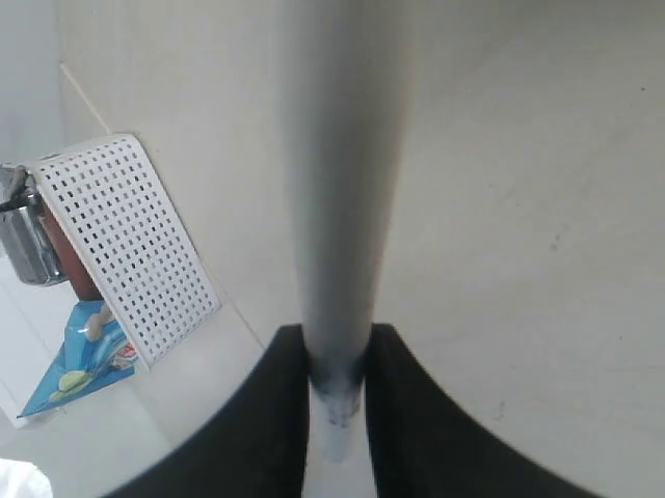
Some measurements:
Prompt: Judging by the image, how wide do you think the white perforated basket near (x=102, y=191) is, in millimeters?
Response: Probably around 88 millimeters.

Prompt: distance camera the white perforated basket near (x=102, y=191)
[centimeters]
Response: It's 43.2 centimeters away.

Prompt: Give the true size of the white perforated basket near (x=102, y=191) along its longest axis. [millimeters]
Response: Probably 199 millimeters.

